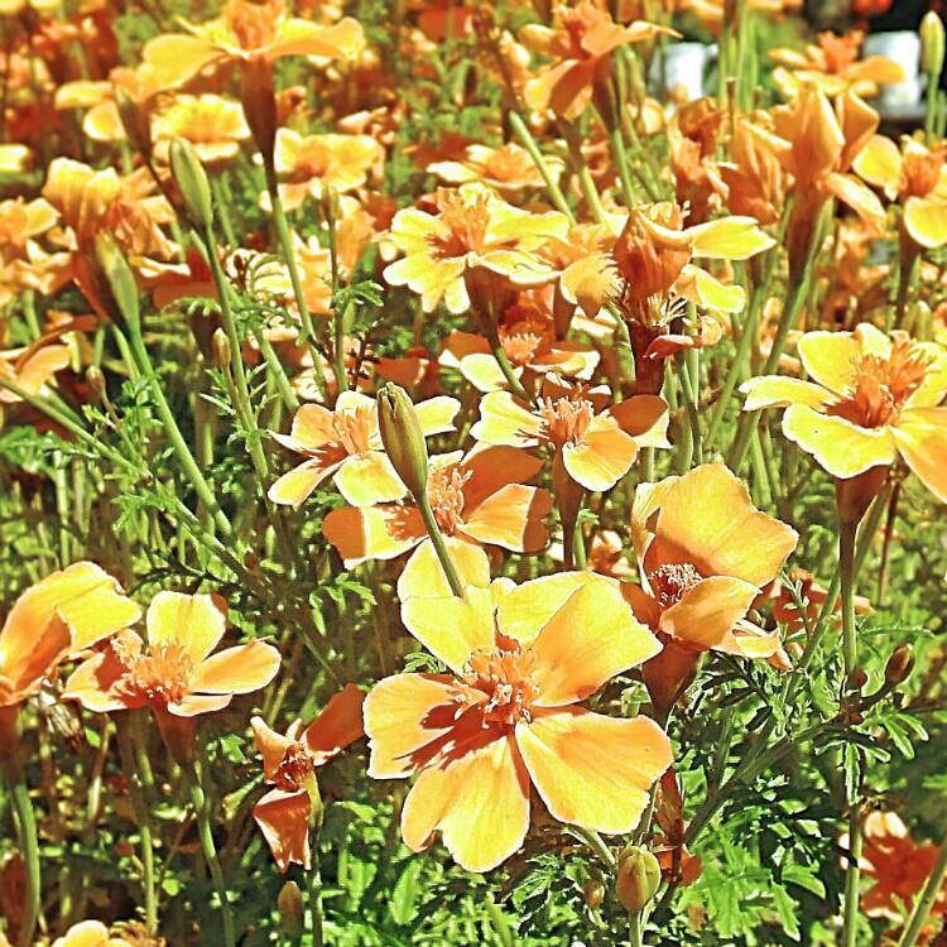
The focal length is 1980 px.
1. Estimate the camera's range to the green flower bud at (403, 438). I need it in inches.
9.7 inches
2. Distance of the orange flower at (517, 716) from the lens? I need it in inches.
9.7 inches
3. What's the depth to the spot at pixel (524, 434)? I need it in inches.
10.9 inches
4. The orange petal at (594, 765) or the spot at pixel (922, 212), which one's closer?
The orange petal at (594, 765)
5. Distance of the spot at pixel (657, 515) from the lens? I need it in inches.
10.1 inches
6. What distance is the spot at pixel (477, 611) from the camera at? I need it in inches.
10.0 inches
